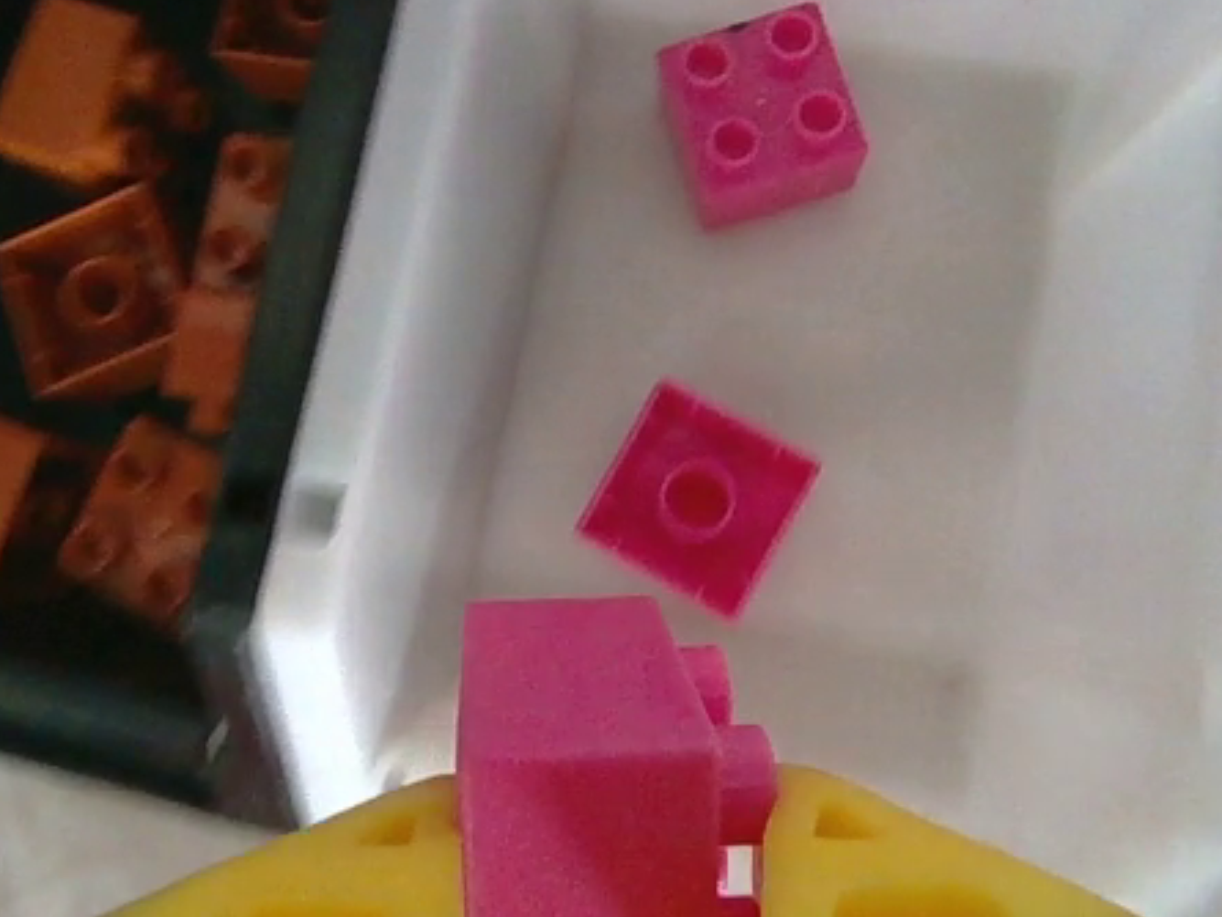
The real width of the orange lego at pixel column 89, row 281 is roughly 34 millimeters.
